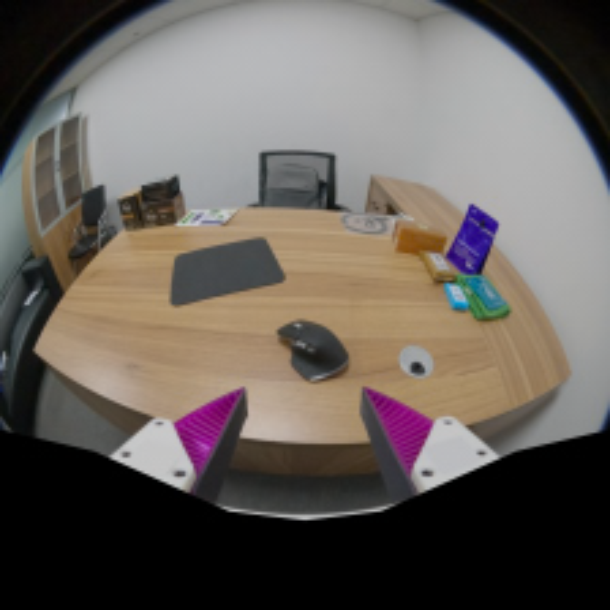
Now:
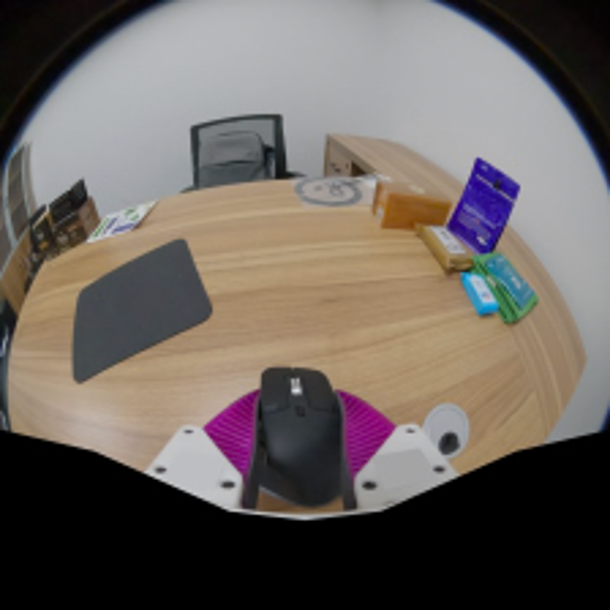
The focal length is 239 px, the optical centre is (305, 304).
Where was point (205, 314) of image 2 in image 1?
[280, 279]
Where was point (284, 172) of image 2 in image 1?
[333, 205]
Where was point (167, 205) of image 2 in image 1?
[247, 214]
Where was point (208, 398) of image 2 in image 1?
[278, 317]
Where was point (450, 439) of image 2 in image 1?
[419, 367]
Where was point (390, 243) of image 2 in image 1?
[399, 260]
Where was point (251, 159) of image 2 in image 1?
[309, 189]
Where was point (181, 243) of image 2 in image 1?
[262, 240]
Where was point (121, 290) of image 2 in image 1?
[218, 259]
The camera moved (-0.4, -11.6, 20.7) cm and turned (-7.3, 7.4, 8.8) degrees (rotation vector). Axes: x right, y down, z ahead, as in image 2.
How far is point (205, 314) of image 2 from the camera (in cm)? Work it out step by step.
In image 1: (280, 279)
Lens distortion: too large to triangulate
Depth ≈ 28.1 cm
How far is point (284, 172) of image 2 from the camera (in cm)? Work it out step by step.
In image 1: (333, 205)
Lens distortion: too large to triangulate
Depth ≈ 96.3 cm
